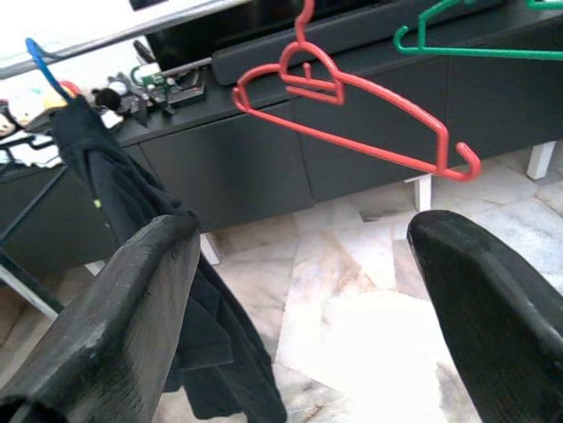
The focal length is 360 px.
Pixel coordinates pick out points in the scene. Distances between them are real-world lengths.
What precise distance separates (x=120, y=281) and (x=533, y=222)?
123.5 centimetres

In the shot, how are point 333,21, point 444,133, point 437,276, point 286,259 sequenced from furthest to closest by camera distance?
point 286,259 → point 333,21 → point 444,133 → point 437,276

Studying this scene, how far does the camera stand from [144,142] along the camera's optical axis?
2.722 feet

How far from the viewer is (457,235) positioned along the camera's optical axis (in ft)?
0.265

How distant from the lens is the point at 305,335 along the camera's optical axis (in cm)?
97.3

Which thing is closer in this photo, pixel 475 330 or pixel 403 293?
pixel 475 330

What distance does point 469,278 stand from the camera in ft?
0.241

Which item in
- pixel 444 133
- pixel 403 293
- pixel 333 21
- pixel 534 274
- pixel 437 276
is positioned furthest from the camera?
pixel 403 293

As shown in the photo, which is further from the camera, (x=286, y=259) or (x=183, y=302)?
(x=286, y=259)

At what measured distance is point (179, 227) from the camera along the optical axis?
88 millimetres

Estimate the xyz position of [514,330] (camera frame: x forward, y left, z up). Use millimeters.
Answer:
(62, -39, -20)

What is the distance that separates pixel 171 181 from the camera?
89.0cm

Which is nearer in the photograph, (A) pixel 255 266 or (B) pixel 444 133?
(B) pixel 444 133

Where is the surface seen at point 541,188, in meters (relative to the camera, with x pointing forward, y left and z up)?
(1.134, -0.807, 0.078)

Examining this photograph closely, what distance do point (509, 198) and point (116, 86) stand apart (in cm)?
124.4

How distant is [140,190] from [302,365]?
2.265ft

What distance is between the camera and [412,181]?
129.0 centimetres

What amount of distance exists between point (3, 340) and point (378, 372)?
1.202 metres

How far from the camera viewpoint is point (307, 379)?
0.887 m

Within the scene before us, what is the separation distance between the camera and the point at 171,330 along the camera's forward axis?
8.1 centimetres

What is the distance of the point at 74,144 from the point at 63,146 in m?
0.013

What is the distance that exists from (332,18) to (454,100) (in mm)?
358

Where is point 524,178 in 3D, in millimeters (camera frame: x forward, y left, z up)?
(1180, -785, 113)
